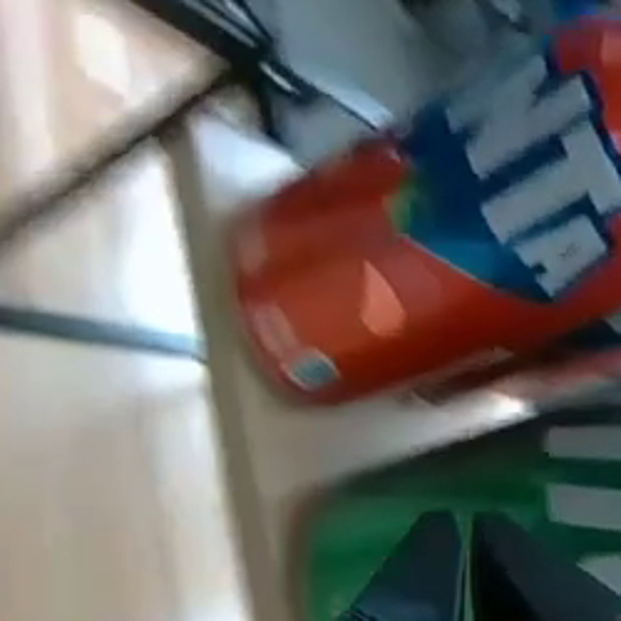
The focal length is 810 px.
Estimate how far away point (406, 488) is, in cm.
18.5
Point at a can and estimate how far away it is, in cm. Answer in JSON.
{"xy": [550, 219], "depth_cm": 16.9}
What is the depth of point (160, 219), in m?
0.414
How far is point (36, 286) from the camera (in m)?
0.337
